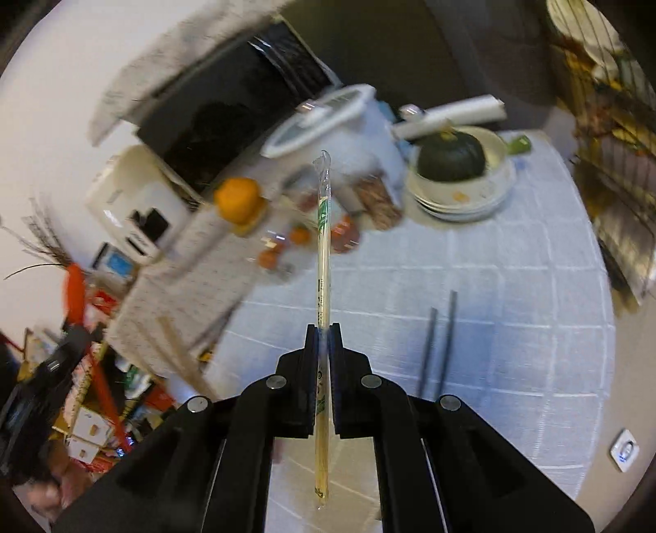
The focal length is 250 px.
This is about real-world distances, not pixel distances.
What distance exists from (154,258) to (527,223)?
0.793 m

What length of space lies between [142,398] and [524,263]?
3.902ft

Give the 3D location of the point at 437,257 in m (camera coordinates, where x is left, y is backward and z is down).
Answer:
(-0.150, -0.309, -0.018)

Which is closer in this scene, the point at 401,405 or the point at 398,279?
the point at 401,405

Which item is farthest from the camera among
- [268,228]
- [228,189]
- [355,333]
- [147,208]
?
[147,208]

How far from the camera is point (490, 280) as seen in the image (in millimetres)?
248

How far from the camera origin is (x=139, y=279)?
57.1 centimetres

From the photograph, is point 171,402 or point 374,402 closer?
point 374,402

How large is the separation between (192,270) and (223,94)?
0.457 metres

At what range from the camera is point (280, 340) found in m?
0.383

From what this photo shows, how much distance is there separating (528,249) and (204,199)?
635 millimetres

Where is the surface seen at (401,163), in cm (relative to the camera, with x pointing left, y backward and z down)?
(-14.0, -41.0, -19.4)

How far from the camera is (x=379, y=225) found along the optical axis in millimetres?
391

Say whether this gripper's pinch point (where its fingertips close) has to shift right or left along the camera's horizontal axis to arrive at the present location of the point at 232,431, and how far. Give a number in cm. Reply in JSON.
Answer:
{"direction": "left", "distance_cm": 2.6}

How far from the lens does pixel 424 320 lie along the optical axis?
27.4 cm

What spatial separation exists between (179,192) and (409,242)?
0.596 meters

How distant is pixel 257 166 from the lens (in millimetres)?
581

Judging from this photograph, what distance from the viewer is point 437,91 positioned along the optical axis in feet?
1.560

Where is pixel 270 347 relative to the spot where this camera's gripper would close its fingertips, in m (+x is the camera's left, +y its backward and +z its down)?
(0.086, -0.256, 0.084)

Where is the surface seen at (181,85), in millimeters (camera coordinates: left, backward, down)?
(303, -365, -399)

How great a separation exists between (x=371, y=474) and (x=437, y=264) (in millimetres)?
263

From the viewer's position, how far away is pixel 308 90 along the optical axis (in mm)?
498

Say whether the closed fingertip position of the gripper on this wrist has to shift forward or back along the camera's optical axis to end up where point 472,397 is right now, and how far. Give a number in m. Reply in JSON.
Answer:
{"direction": "forward", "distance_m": 0.064}

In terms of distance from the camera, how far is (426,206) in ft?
1.062

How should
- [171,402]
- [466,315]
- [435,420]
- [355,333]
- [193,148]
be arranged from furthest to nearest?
1. [171,402]
2. [193,148]
3. [355,333]
4. [466,315]
5. [435,420]

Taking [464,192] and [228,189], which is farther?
[228,189]

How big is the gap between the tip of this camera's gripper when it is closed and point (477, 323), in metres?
0.196
